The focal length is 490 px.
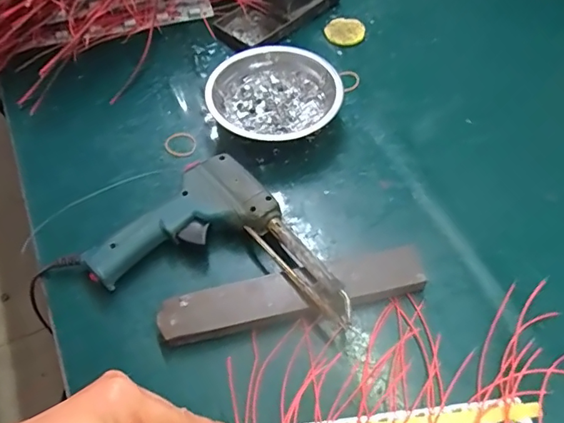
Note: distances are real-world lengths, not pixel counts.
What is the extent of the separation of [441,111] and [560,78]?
13.2cm

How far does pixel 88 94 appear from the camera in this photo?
0.525 meters

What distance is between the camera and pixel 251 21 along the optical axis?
57.8 cm

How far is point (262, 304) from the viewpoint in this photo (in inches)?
14.37

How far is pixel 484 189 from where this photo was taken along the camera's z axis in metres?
0.433

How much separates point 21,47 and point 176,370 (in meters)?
0.427

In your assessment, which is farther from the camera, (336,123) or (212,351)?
(336,123)

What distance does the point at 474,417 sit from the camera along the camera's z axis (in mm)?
327

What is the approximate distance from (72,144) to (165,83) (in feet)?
0.388

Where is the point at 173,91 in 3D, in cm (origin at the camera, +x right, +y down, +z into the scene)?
(-11.7, -12.9, 52.5)

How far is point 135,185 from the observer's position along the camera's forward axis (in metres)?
0.447

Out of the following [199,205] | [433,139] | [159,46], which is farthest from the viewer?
[159,46]

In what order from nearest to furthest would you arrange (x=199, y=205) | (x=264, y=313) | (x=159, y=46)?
1. (x=264, y=313)
2. (x=199, y=205)
3. (x=159, y=46)

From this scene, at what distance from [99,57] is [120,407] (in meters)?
0.434

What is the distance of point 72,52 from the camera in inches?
21.37

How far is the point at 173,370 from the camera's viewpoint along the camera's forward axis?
0.361 meters

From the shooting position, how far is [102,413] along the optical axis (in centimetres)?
26.5

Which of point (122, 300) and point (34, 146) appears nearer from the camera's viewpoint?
point (122, 300)

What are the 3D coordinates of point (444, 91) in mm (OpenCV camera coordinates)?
(169, -125, 507)

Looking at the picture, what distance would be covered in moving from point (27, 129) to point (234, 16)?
0.872 ft

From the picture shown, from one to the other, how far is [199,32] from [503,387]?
0.482 m

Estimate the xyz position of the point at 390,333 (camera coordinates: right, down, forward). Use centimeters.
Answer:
(8.0, 9.0, 36.1)

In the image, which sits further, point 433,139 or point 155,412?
point 433,139
